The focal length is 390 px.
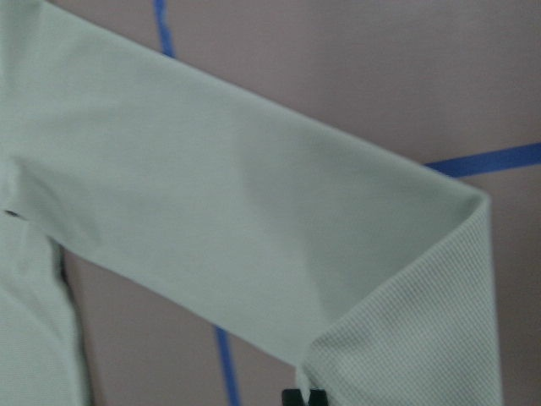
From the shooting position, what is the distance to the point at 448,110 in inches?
7.86

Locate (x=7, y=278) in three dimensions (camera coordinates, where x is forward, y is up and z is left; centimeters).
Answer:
(35.9, -7.1, 24.4)

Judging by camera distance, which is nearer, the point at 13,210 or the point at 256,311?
the point at 256,311

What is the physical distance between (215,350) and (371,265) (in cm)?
12.7

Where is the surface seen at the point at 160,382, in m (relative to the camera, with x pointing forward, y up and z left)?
(0.295, -0.137, 0.084)

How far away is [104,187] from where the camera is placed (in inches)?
11.99

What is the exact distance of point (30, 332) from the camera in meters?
0.35

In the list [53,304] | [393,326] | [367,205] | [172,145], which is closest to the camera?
[393,326]

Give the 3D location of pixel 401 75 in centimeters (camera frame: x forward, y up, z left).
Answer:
(20.8, 6.7, -6.9)

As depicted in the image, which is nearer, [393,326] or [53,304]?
[393,326]

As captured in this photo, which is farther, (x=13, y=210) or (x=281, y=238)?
(x=13, y=210)

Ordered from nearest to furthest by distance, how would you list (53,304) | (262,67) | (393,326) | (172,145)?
(393,326) → (262,67) → (172,145) → (53,304)

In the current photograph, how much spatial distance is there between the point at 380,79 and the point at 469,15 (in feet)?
0.17

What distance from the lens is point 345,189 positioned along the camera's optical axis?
0.23m

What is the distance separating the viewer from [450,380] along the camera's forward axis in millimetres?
179

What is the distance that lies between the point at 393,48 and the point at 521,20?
0.06 m

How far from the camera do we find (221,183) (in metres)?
0.26

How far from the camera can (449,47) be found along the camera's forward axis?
0.20 meters

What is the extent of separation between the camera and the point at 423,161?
0.21 metres

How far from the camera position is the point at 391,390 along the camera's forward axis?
0.574 ft

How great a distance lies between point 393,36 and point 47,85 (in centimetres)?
27.6

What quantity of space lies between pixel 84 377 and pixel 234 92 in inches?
10.58

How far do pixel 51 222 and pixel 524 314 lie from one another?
34.5cm
